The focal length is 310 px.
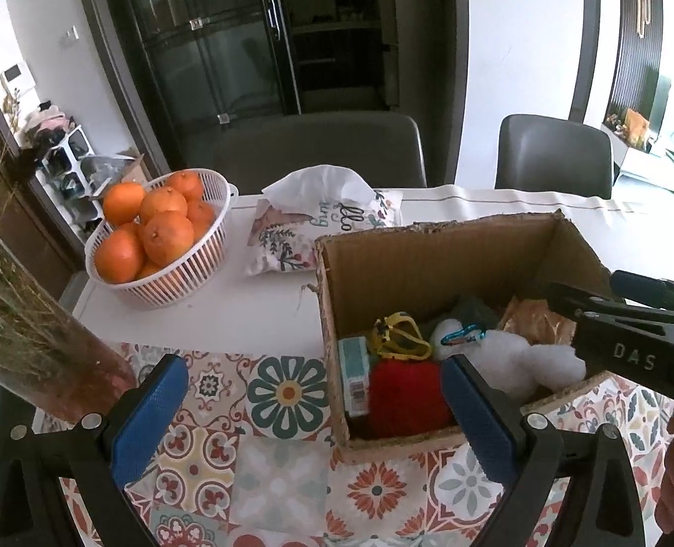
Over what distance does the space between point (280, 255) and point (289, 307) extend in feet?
0.212

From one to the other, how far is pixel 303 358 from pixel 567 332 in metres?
0.265

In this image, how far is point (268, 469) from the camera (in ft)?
0.820

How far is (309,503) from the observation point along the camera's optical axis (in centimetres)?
22.8

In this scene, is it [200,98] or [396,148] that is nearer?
[396,148]

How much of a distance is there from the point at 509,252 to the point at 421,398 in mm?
155

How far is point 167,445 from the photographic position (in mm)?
262

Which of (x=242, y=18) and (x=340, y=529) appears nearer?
(x=340, y=529)

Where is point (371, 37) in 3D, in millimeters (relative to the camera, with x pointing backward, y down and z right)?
(-1101, -1087, 184)

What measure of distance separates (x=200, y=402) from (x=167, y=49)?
1467 millimetres

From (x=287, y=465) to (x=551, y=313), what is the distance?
0.909ft

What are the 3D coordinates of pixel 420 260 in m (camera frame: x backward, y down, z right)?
(-0.249, -0.011, 0.069)

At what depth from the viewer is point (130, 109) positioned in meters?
1.063

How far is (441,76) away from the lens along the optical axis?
3.754 ft

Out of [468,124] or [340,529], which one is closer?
[340,529]

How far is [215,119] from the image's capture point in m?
1.276

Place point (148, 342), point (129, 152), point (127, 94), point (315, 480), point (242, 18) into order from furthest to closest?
point (129, 152), point (127, 94), point (242, 18), point (148, 342), point (315, 480)

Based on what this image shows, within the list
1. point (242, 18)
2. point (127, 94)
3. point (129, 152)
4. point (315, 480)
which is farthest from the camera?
point (129, 152)

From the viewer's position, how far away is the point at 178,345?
344mm

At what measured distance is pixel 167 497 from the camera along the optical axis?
0.222 m

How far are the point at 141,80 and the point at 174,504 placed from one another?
1628mm

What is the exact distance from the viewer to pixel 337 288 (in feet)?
0.870

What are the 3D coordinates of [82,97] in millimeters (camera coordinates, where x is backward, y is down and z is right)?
(-933, -887, -1253)
